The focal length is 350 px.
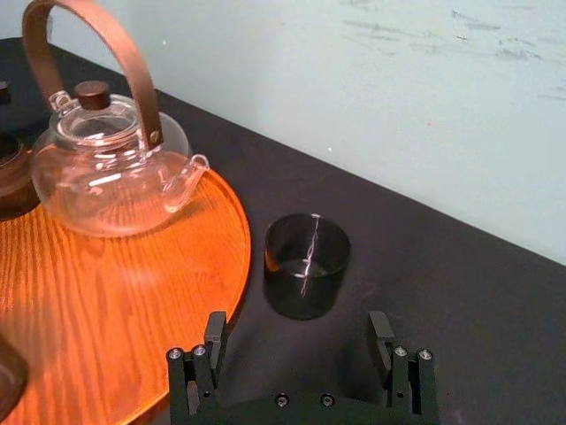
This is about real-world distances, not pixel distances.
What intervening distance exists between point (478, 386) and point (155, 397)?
224 millimetres

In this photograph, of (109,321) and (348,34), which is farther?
(348,34)

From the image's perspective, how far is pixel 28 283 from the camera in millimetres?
284

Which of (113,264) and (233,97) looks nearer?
(113,264)

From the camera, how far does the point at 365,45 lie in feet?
1.139

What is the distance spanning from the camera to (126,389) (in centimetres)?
23.0

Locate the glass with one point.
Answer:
(307, 266)

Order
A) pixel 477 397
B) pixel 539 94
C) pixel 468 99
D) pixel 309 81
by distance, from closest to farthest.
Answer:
1. pixel 477 397
2. pixel 539 94
3. pixel 468 99
4. pixel 309 81

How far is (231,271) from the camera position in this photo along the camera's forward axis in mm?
306

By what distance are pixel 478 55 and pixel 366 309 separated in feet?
0.778

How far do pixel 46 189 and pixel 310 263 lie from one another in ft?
0.780

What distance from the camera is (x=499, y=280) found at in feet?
1.060

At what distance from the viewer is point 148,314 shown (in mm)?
271

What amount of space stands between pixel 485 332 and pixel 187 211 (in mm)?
292

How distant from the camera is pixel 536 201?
0.332 meters

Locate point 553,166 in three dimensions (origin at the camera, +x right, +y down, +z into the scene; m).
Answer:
(0.240, -0.046, 0.308)

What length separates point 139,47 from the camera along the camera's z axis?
55.9 cm

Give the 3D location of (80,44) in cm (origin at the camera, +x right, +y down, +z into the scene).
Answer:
(-38.7, -32.8, 65.4)
